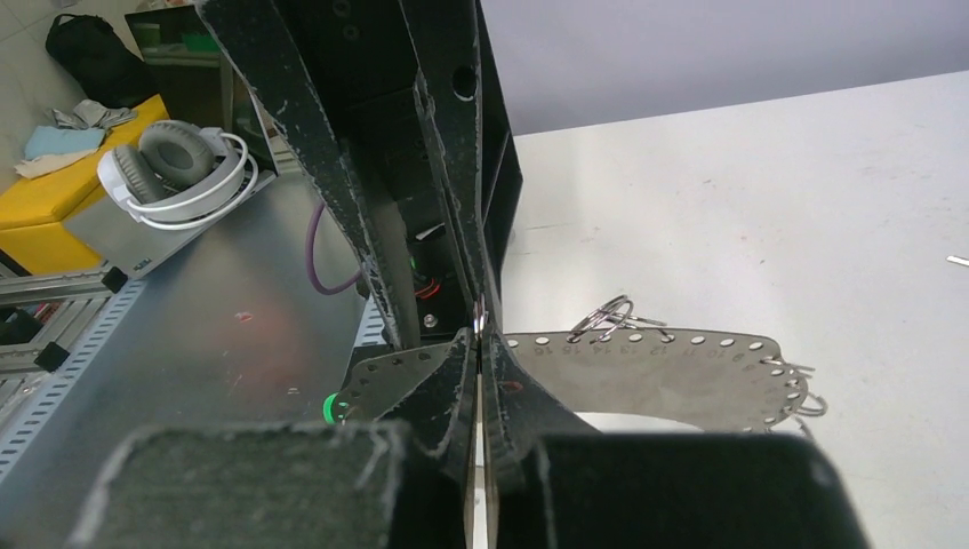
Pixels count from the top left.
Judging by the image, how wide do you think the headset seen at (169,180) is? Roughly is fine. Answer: Around 19 centimetres
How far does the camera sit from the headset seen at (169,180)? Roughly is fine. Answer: Around 74 centimetres
